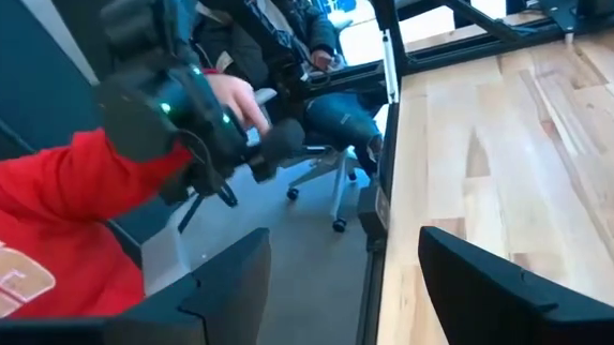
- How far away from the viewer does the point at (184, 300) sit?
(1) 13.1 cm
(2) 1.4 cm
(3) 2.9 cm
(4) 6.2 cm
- 4
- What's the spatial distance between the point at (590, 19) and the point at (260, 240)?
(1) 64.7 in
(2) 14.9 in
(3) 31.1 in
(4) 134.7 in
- 3
